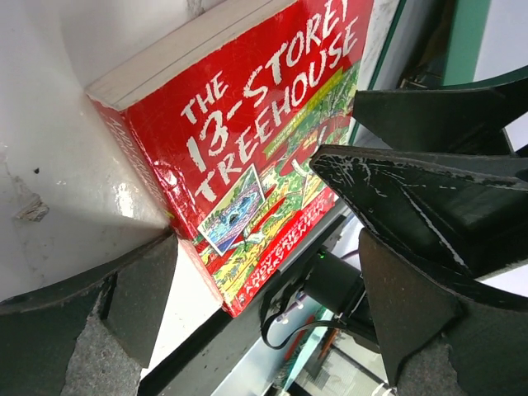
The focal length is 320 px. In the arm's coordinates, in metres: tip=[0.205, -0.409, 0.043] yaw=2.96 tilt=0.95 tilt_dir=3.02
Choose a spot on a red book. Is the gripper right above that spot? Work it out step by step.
Red book: pixel (219, 115)
Spot straight below the gripper: (235, 222)
Offset right in the picture ≈ -0.004 m
Offset up in the picture ≈ 0.062 m
Picture right, in the arm's axes = (cos(yaw), sin(yaw)) = (cos(2.96), sin(2.96)) = (-0.984, 0.181)
Picture up, in the arm's axes = (-sin(yaw), cos(yaw)) = (-0.181, -0.984)
Move = offset right × picture right + offset up × picture up = -0.004 × (-0.984, 0.181) + 0.062 × (-0.181, -0.984) = (-0.007, -0.062) m
Target = tip + move = (0.205, -0.409) + (-0.007, -0.062) = (0.198, -0.471) m
Length of the move = √((-0.007)² + (-0.062)²) = 0.062 m
Lined up (within 0.02 m)? 0.062 ≥ 0.02, so no
